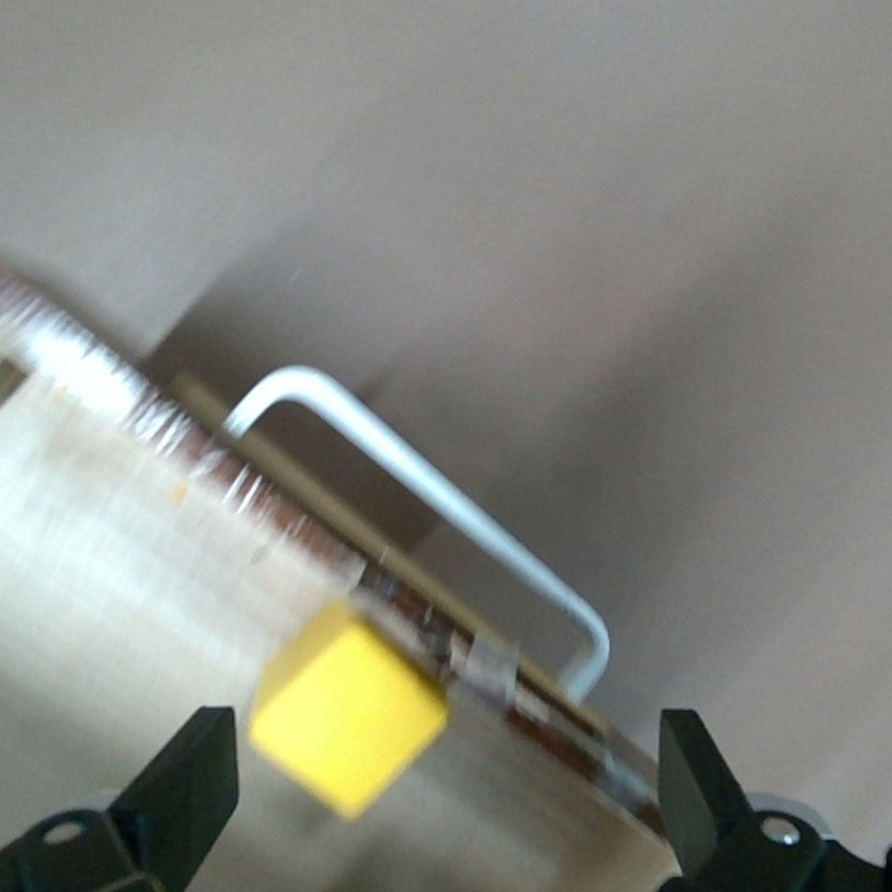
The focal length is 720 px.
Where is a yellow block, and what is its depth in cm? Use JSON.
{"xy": [346, 714], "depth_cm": 24.5}
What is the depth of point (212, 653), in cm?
27.4
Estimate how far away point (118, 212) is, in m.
0.35
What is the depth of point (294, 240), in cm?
37.3
